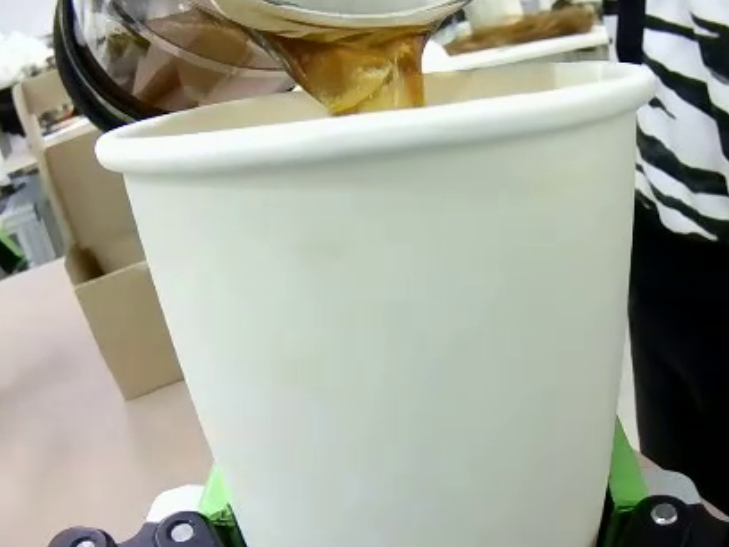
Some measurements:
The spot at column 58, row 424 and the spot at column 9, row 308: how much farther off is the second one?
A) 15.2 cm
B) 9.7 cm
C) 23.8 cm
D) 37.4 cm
C
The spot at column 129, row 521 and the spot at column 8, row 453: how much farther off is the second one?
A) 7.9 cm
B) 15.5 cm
A
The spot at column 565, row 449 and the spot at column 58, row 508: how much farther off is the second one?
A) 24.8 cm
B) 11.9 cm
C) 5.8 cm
A
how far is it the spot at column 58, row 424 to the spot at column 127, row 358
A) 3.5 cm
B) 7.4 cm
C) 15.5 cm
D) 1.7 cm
B
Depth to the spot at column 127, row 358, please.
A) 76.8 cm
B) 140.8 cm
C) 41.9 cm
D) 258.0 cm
C
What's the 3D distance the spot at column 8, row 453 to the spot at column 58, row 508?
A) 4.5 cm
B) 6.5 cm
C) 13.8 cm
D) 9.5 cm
D
